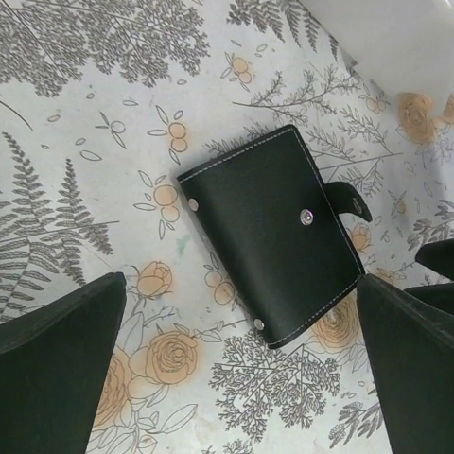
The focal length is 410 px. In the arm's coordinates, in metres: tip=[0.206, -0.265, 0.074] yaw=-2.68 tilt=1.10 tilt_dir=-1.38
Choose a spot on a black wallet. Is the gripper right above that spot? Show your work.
Black wallet: at (267, 207)
Spot straight below the gripper: (180, 286)
Gap right in the picture ≈ 0.041 m
Gap up in the picture ≈ 0.042 m
Picture right, in the arm's axes = (cos(yaw), sin(yaw)) = (cos(-2.68), sin(-2.68)) = (-0.895, -0.445)
Picture up, in the arm's axes = (-sin(yaw), cos(yaw)) = (0.445, -0.895)
Move = gap right · picture right + gap up · picture up = 0.041 · (-0.895, -0.445) + 0.042 · (0.445, -0.895) = (-0.018, -0.056) m
Goal = tip + move = (0.206, -0.265) + (-0.018, -0.056) = (0.188, -0.321) m
Distance to move = √((-0.018)² + (-0.056)²) = 0.059 m
Lined up (within 0.02 m)? 0.059 ≥ 0.02, so no
